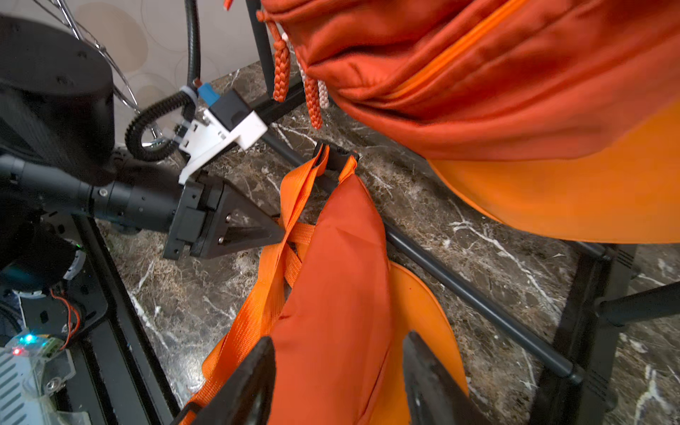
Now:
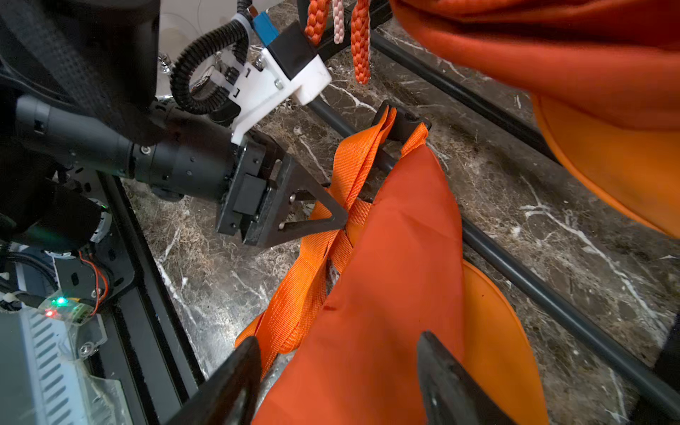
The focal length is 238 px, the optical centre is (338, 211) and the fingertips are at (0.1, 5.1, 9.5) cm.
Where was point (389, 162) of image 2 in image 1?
[331, 189]
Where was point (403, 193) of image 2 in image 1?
[337, 213]
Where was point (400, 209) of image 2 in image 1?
[336, 226]
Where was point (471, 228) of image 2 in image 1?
[408, 242]
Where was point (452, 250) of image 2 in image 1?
[379, 254]
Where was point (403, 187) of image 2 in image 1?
[337, 208]
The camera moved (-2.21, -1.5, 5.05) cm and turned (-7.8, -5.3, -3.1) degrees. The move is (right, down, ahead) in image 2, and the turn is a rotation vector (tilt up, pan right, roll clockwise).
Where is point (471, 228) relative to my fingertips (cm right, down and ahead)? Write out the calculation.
Same point in image 1: (408, 242)
Lens distortion: small
Without the rotation = (408, 242) rotated by (7.8, 5.3, 3.1) degrees = (431, 214)
Parallax in x = 431 - 471 = -40 px
Pixels from centre = 431 - 338 = 93 px
Depth = (focal length × move right - pixels from centre × move ahead) / parallax = (238 × (-2.21) - 93 × 5.05) / (-40) = (-525.98 - 469.65) / (-40) = -995.63 / (-40) = 24.9 cm
Right of the camera = (x - centre x) × depth / focal length = (471 - 338) × 24.9 / 238 = 13.9 cm
Down from the camera = (y - centre y) × depth / focal length = (228 - 211) × 24.9 / 238 = 1.8 cm
From the fingertips = (right, down, depth) - fingertips = (13.9, 1.8, 24.9) - (0.1, 5.1, 9.5) = (13.8, -3.3, 15.4) cm
If I closed now, would that point be between the fingertips? no
